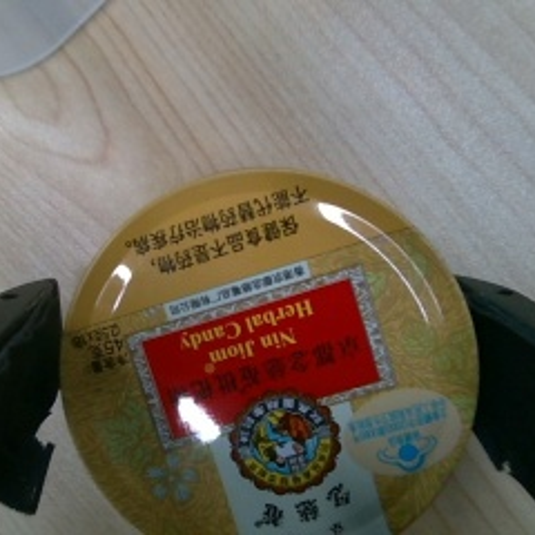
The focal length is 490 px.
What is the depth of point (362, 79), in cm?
9.8
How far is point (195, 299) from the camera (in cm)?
7.9
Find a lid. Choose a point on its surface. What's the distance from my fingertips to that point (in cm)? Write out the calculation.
Where the fingertips would meet: pixel (247, 295), depth: about 11.2 cm
Lid: pixel (270, 362), depth: about 7.1 cm
Ahead = object depth - fingertip depth = 7.1 - 11.2 = -4.1 cm
Right of the fingertips: about 0.0 cm
Down from the fingertips: about 0.7 cm
Straight-line distance = sqrt(ahead^2 + right^2 + down^2) = sqrt((-4.1)^2 + 0.0^2 + 0.7^2) = 4.2 cm
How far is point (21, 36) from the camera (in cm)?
10.3
